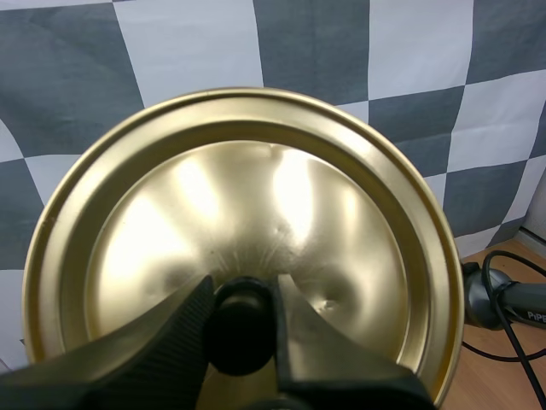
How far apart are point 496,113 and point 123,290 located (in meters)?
0.632

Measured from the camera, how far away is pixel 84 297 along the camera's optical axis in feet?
0.482

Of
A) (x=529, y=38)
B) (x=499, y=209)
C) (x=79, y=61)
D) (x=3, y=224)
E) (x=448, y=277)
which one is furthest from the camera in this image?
(x=499, y=209)

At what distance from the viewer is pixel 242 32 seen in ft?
1.355

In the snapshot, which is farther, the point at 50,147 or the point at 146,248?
the point at 50,147

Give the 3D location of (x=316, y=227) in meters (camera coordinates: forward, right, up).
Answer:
(0.152, 0.017, -0.011)

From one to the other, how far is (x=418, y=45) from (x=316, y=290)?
1.505 ft

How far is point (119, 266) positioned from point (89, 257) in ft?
0.046

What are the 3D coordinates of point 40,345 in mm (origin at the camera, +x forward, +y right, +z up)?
(137, -99, -59)

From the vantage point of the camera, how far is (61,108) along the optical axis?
15.28 inches

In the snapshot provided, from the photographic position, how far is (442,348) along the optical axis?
0.477 feet

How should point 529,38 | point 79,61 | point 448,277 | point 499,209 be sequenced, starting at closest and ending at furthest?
point 448,277 → point 79,61 → point 529,38 → point 499,209

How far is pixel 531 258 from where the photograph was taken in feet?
2.350

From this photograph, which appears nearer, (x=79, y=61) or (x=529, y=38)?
(x=79, y=61)

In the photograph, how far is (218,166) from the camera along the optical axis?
0.153 m

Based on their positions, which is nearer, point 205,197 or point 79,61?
point 205,197

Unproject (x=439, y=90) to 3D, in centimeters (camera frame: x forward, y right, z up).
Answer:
(51.4, 25.1, 17.7)

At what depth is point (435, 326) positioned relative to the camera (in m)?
0.145

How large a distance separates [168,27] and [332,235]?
360 millimetres

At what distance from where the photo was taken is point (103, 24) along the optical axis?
0.368 meters

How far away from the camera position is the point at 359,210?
15.3cm

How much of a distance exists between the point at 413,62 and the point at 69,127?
1.556 ft
